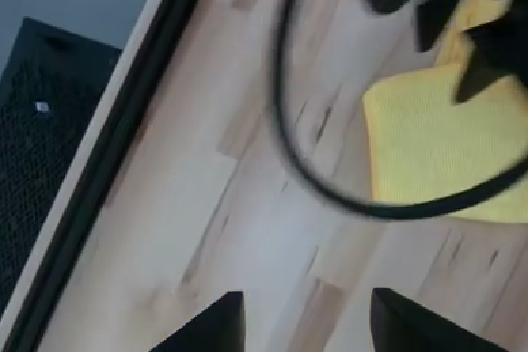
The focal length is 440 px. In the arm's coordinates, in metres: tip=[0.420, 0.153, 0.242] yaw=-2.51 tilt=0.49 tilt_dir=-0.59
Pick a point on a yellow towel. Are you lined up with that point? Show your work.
Yellow towel: at (443, 144)
Going straight down, the gripper lands at: (334, 289)
Error right in the image ≈ 0.086 m
Error up in the image ≈ 0.111 m
Image right, in the arm's axes = (cos(yaw), sin(yaw)) = (cos(-2.51), sin(-2.51)) = (-0.807, -0.590)
Image up, in the arm's axes = (-sin(yaw), cos(yaw)) = (0.590, -0.807)
Move = error right × image right + error up × image up = 0.086 × (-0.807, -0.590) + 0.111 × (0.590, -0.807) = (-0.004, -0.140) m
New position = tip + move = (0.420, 0.153) + (-0.004, -0.140) = (0.416, 0.013) m
Distance to move = √((-0.004)² + (-0.140)²) = 0.140 m
Lined up (within 0.02 m)? 0.140 ≥ 0.02, so no
